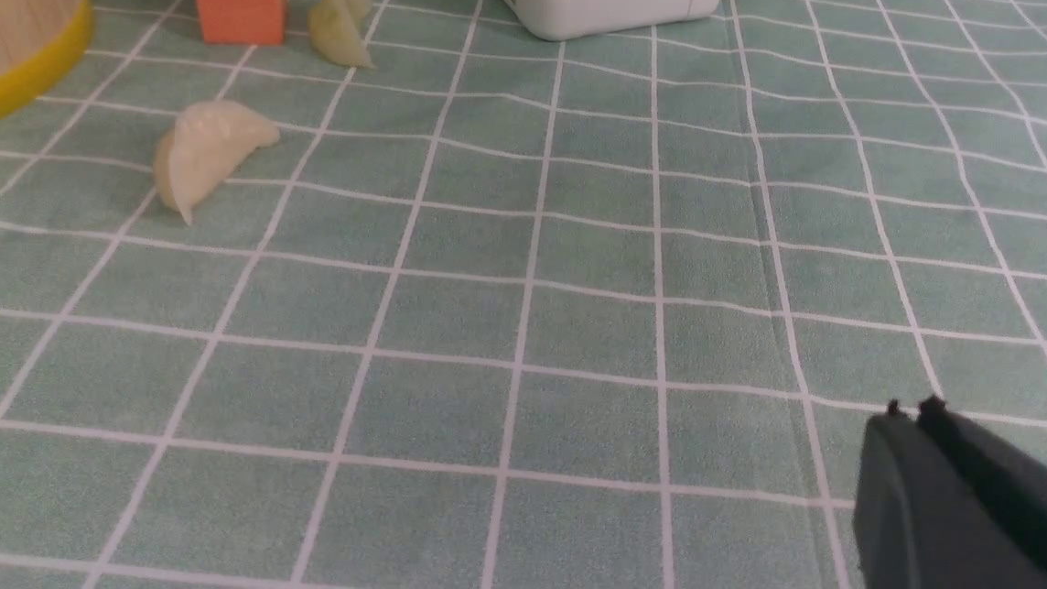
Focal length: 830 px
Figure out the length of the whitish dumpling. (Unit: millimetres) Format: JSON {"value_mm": 49}
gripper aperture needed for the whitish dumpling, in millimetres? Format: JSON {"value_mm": 29}
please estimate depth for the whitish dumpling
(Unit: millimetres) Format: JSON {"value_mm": 309}
